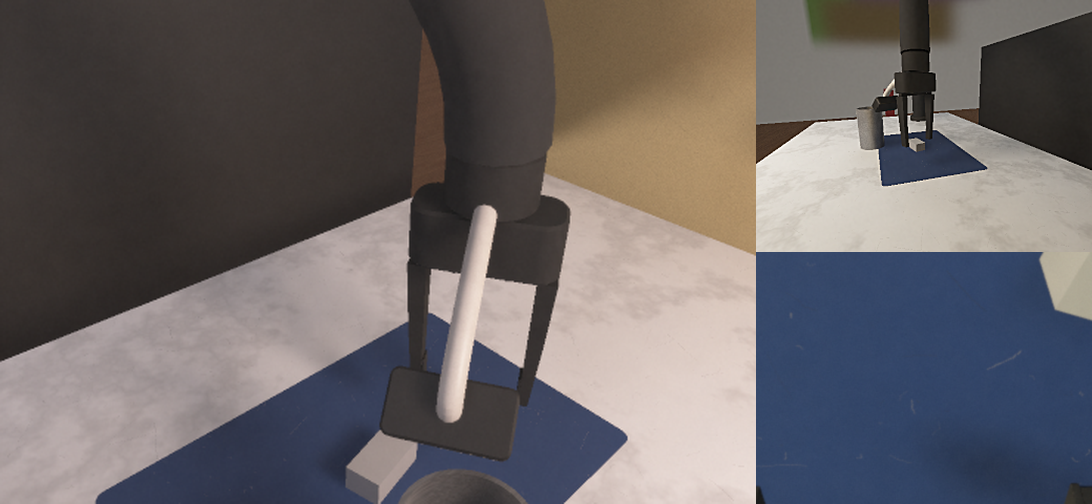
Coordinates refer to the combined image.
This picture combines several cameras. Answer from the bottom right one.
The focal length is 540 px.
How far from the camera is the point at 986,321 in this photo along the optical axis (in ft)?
0.463

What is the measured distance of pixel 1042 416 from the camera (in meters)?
0.165

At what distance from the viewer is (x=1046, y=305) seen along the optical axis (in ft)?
0.452

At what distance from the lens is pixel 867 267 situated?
13.0 centimetres

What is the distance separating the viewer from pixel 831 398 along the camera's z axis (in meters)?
0.160

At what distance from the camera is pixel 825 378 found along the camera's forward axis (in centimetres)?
15.4

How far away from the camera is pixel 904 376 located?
154 mm

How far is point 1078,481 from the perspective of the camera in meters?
0.187
